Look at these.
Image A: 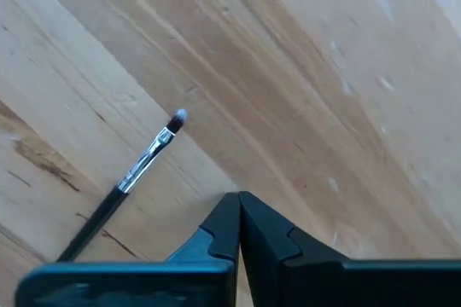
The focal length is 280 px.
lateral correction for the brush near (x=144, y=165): Left by 39mm
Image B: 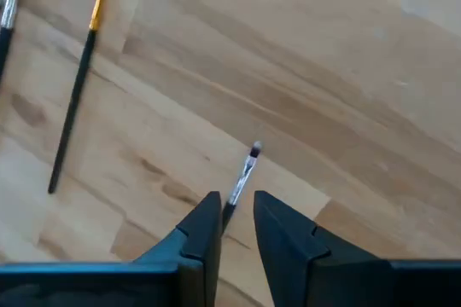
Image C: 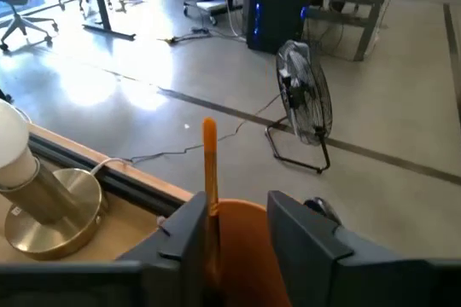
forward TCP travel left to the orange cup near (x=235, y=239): 53mm
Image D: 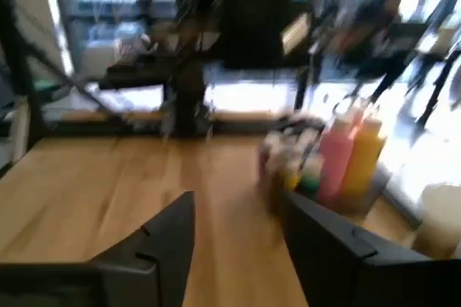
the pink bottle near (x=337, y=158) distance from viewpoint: 427mm
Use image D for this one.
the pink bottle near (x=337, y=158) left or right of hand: Right
